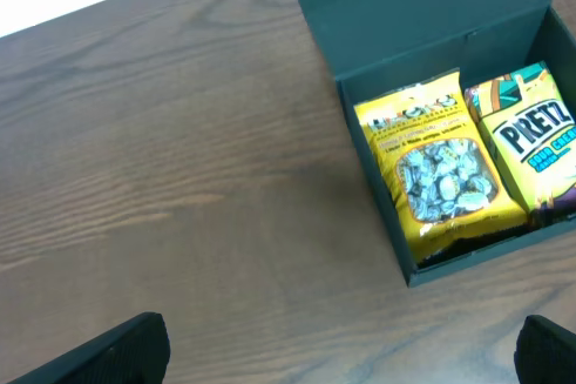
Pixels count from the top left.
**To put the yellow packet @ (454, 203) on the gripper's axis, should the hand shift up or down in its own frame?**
For pointing at the yellow packet @ (454, 203), the required vertical shift in the gripper's own frame is down.

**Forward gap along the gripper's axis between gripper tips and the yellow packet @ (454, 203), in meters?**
Projected onto the approach axis, the distance from the fingertips to the yellow packet @ (454, 203) comes to 0.229 meters.

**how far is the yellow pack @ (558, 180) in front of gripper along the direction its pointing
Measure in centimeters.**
The approach depth from the fingertips to the yellow pack @ (558, 180) is about 22.3 centimeters.

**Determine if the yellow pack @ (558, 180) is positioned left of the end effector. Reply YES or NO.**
NO

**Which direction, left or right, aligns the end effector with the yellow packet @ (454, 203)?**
The yellow packet @ (454, 203) is positioned to the gripper's right.

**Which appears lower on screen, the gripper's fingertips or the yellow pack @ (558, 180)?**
In the image, the gripper's fingertips appear lower than the yellow pack @ (558, 180).

